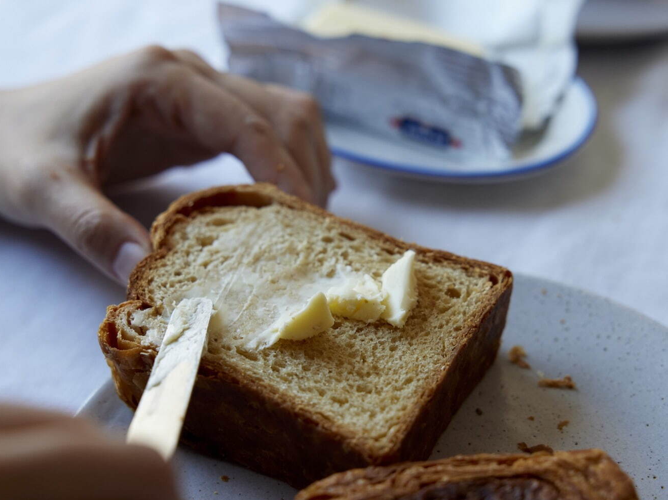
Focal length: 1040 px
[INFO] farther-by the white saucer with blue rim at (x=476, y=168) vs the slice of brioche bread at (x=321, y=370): 131 millimeters
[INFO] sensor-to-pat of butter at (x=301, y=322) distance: 279 millimeters
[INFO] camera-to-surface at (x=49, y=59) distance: 515 millimeters
